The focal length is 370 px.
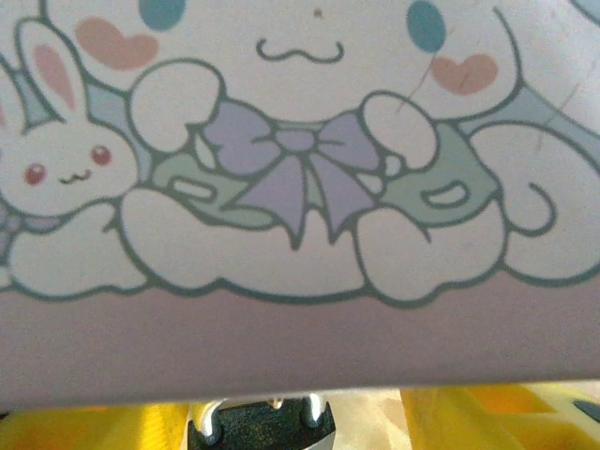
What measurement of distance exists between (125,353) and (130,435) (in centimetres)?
1.5

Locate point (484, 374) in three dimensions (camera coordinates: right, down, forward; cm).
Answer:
(3.0, 2.3, 5.7)

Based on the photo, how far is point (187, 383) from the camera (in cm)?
5.8

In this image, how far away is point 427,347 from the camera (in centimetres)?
5.9

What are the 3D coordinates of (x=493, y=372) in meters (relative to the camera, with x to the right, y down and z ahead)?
(0.031, 0.023, 0.057)

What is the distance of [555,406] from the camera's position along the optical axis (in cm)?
6.2

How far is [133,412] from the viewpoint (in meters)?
0.061

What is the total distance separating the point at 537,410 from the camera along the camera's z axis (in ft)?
0.209

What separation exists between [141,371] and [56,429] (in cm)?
1.7

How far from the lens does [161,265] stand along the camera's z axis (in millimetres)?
59

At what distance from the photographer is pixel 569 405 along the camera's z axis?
0.062 metres

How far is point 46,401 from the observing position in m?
0.056

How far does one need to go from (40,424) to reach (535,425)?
7.9cm

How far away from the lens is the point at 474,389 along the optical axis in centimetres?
6.8

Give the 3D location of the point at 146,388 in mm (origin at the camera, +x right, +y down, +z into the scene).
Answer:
(-24, 26, 58)
